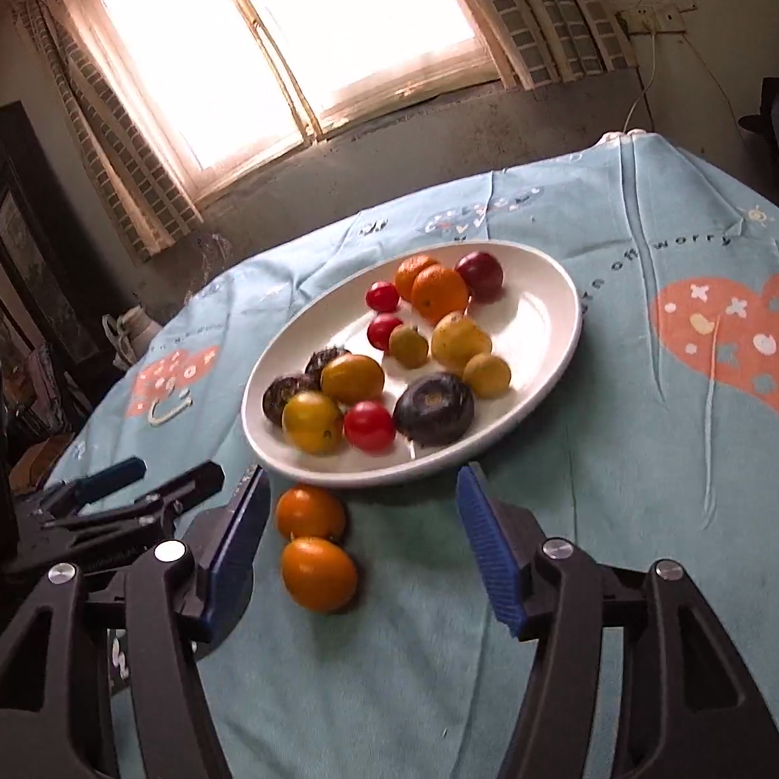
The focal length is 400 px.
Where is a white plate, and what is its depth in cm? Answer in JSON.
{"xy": [533, 325], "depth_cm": 25.9}
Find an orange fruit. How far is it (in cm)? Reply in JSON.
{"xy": [319, 573], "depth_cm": 16.6}
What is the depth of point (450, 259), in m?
0.350
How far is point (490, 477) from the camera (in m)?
0.193
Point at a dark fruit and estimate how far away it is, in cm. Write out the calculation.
Position in the image: (435, 408)
Edges: (412, 440), (459, 379)
Size in pixels = √((459 - 412)² + (440 - 379)²) = 77 px
True size ≈ 4.3 cm
Distance = focal length · true size / size in pixels = 400 · 4.3 / 77 = 22.3 cm
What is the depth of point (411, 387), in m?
0.234
